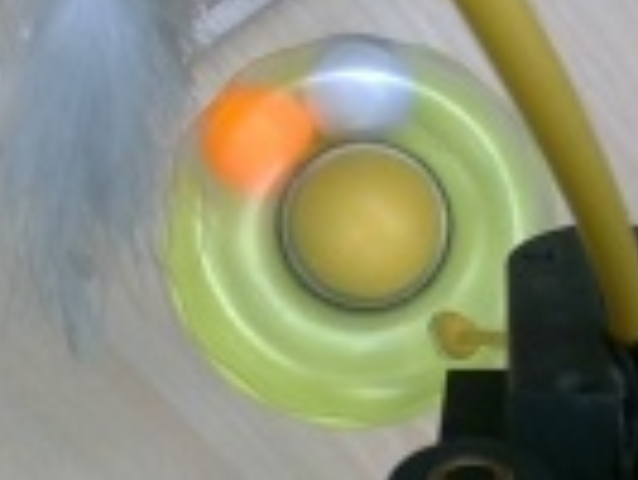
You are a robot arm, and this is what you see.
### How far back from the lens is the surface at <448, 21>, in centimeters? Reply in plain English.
Along the camera's viewing axis, the surface at <448, 21> is 46 centimeters out.

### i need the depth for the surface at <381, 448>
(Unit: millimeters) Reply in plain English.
The depth of the surface at <381, 448> is 472 millimeters.

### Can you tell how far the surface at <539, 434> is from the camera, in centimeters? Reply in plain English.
Relative to the camera, the surface at <539, 434> sits at a depth of 8 centimeters.

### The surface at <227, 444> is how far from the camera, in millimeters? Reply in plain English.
The camera is separated from the surface at <227, 444> by 459 millimeters.

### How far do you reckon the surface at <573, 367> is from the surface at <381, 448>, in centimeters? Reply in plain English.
Measured in 3D, the distance from the surface at <573, 367> to the surface at <381, 448> is 40 centimeters.

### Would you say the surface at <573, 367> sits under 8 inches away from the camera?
Yes

